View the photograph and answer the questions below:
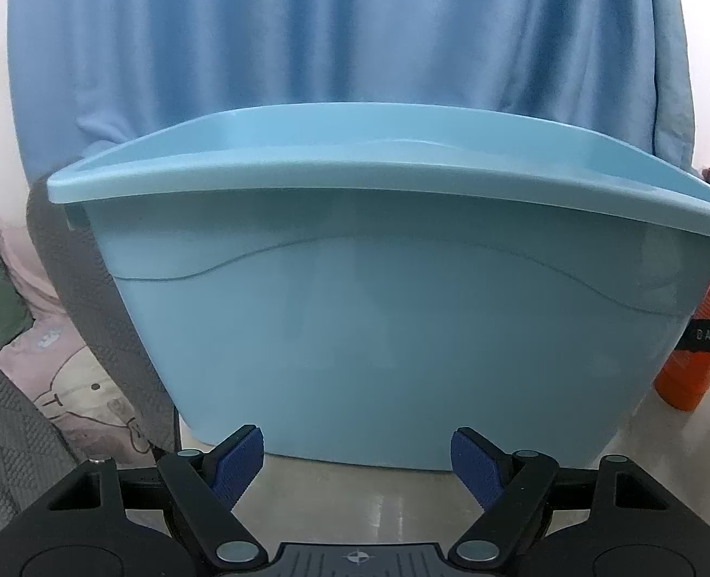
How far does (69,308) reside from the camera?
1.779 ft

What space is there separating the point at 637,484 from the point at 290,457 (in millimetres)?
193

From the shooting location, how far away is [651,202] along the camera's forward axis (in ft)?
0.326

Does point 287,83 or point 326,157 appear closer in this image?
point 326,157

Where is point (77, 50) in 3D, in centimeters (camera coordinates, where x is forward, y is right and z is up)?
(62.6, -59.9, 54.8)

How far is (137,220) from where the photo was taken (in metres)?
0.138

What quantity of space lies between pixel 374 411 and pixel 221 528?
0.127 metres

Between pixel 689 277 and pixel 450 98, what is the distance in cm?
61.6

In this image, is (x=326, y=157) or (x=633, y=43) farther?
(x=633, y=43)

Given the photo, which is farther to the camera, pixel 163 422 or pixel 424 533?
pixel 163 422

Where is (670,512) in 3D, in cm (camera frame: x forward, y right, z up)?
(5.5, 6.5, -4.3)

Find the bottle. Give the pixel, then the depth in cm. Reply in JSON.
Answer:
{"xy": [702, 362], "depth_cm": 21.7}

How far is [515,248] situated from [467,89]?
60.9 cm

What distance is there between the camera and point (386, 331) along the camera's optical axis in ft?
0.509

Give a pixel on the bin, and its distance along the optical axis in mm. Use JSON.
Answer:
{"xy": [392, 307], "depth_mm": 148}

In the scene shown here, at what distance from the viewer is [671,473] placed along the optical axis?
190 millimetres

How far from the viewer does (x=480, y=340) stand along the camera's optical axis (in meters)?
0.152

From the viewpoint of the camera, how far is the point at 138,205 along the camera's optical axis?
13.3 cm

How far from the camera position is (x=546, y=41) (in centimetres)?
59.8

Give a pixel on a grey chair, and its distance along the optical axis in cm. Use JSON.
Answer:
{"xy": [88, 296], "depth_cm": 56.6}
